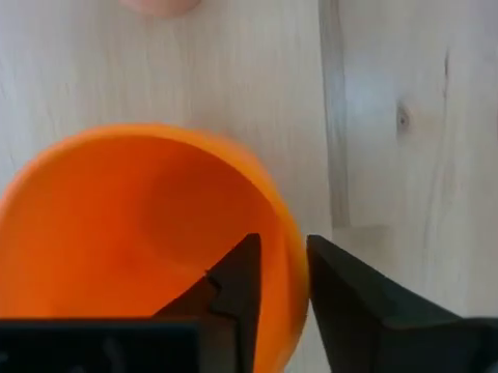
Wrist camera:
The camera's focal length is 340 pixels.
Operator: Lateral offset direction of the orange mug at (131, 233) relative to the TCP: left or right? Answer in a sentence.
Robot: Relative to the end effector, the orange mug at (131, 233) falls on the left.
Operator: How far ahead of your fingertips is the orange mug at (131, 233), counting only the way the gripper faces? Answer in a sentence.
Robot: The remaining forward travel before the fingers are even with the orange mug at (131, 233) is 0.028 metres.
